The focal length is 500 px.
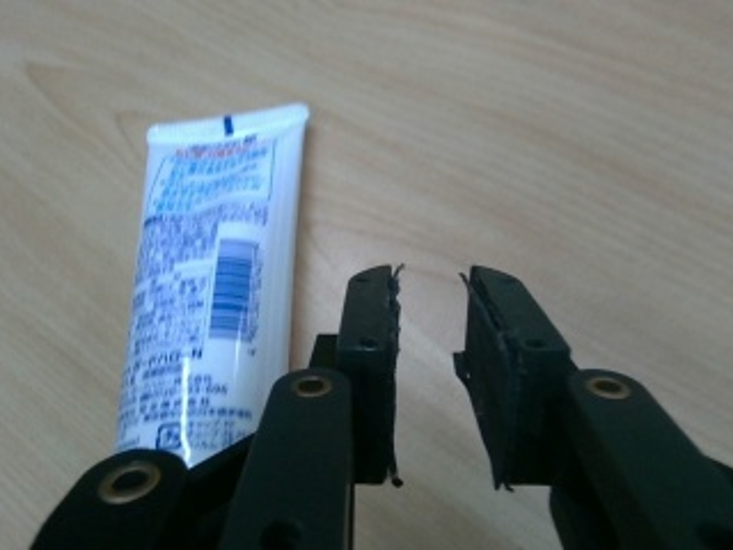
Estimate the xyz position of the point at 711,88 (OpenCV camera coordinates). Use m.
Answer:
(0.128, -0.070, 0.178)

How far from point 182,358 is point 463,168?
0.112m

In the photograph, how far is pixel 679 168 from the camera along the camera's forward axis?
167 millimetres

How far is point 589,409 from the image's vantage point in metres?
0.063

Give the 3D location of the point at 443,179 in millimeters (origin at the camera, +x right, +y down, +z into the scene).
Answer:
(28, -34, 177)

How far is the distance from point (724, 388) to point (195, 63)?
227 mm

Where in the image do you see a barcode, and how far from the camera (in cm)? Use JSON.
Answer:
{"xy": [234, 278], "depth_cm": 14.1}

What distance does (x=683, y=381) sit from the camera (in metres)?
0.140

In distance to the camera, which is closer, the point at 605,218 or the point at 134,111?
the point at 605,218

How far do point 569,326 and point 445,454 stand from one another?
2.14 inches

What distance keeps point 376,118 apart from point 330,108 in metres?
0.019

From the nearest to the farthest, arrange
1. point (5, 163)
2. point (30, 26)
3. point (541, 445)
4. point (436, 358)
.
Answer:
point (541, 445), point (436, 358), point (5, 163), point (30, 26)

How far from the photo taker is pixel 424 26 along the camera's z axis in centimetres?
20.6

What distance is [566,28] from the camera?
0.647ft

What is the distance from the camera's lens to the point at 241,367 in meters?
0.129

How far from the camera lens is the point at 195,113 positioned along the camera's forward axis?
0.202m

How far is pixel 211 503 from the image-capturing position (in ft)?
0.205

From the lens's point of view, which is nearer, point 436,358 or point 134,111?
point 436,358
